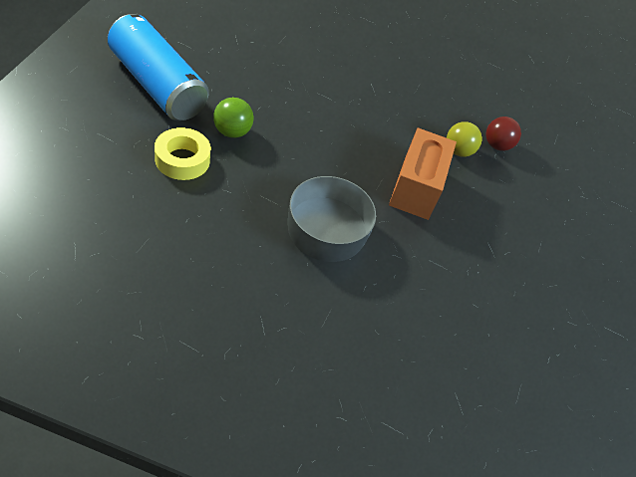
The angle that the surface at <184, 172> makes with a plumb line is 0 degrees.
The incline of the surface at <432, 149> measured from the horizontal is 1 degree.
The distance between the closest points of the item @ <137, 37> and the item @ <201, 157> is 0.02 m.
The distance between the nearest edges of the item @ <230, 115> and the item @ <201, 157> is 0.02 m.
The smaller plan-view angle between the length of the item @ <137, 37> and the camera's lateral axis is 51 degrees.
